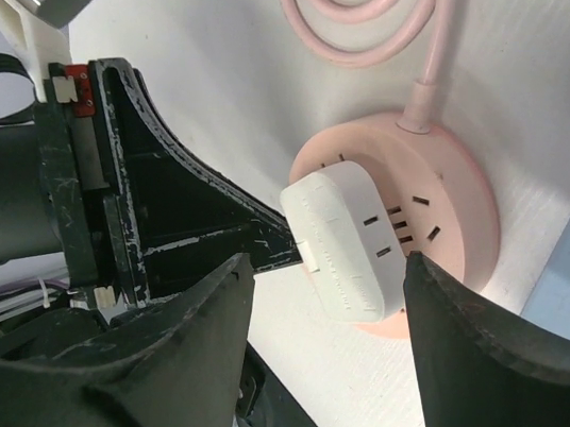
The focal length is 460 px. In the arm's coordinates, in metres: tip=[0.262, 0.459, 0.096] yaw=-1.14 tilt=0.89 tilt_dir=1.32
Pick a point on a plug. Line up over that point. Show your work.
Plug: at (344, 240)
Going straight down, the gripper lands at: (373, 229)
Error right in the picture: about -0.009 m
Error up in the picture: about -0.005 m
Picture right, in the arm's axes = (cos(yaw), sin(yaw)) = (cos(-1.14), sin(-1.14)) = (0.418, -0.909)
Picture up, in the arm's axes = (-sin(yaw), cos(yaw)) = (0.909, 0.418)
Move = error right * picture right + error up * picture up = -0.009 * (0.418, -0.909) + (-0.005) * (0.909, 0.418) = (-0.008, 0.006) m
Goal = tip + move = (0.262, 0.459) + (-0.008, 0.006) = (0.254, 0.465) m
Distance to move = sqrt((-0.008)^2 + 0.006^2) = 0.010 m
Lined up already (within 0.02 m)? 0.010 < 0.02, so yes
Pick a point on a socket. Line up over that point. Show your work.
Socket: at (460, 197)
Going straight down, the gripper lands at: (373, 229)
Error right in the picture: about 0.019 m
Error up in the picture: about 0.011 m
Picture right, in the arm's axes = (cos(yaw), sin(yaw)) = (cos(-1.14), sin(-1.14)) = (0.418, -0.909)
Picture up, in the arm's axes = (-sin(yaw), cos(yaw)) = (0.909, 0.418)
Move = error right * picture right + error up * picture up = 0.019 * (0.418, -0.909) + 0.011 * (0.909, 0.418) = (0.018, -0.013) m
Goal = tip + move = (0.262, 0.459) + (0.018, -0.013) = (0.280, 0.446) m
Distance to move = sqrt(0.018^2 + (-0.013)^2) = 0.022 m
Lined up already (within 0.02 m)? 0.022 >= 0.02, so no
